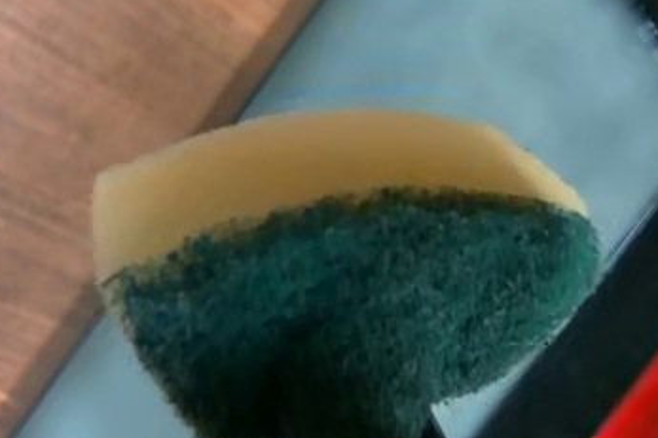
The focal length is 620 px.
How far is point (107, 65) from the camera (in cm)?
15.9
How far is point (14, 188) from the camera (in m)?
0.16
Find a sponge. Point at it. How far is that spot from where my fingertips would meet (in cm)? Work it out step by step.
Where the fingertips would meet: at (361, 420), depth ~ 9.5 cm
Sponge: at (325, 306), depth ~ 7.1 cm
Ahead = object depth - fingertip depth = 7.1 - 9.5 = -2.4 cm
Right of the fingertips ~ -0.4 cm
Down from the fingertips ~ -2.2 cm
Straight-line distance = sqrt(ahead**2 + right**2 + down**2) = sqrt((-2.4)**2 + (-0.4)**2 + (-2.2)**2) = 3.3 cm
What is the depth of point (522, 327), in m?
0.09
